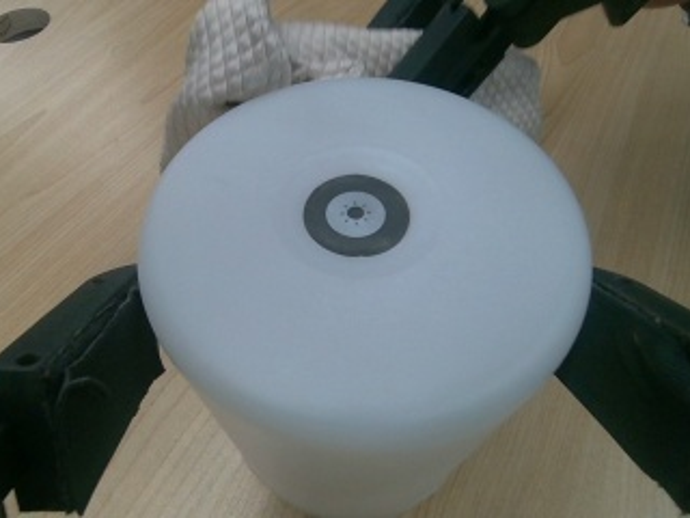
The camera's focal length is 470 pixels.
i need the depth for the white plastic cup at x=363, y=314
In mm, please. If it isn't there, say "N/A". 65 mm
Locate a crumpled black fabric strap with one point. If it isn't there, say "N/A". N/A
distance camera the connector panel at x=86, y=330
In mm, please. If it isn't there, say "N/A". N/A
